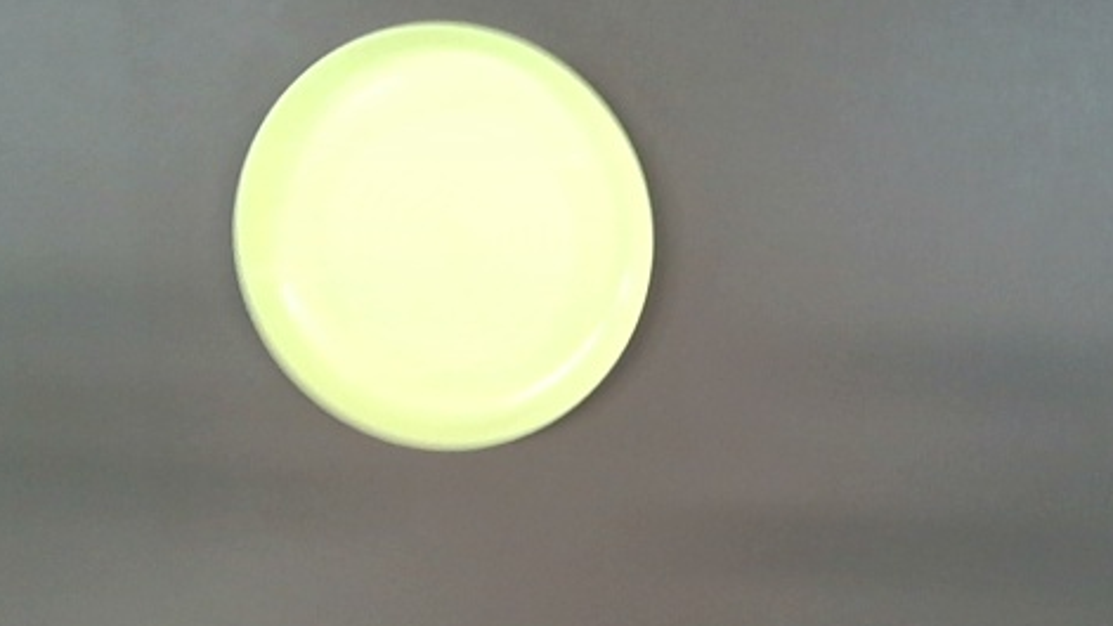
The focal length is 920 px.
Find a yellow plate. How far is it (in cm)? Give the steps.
Pixel: (445, 216)
Edge pixels: (443, 24), (443, 447)
Size in pixels = 447 - 24 = 423 px
Real size ≈ 18.6 cm
Distance from the camera = focal length × real size / size in pixels = 920 × 18.6 / 423 = 40.5 cm
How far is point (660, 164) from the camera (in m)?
0.405
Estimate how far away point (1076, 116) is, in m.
0.396
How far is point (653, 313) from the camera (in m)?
0.424
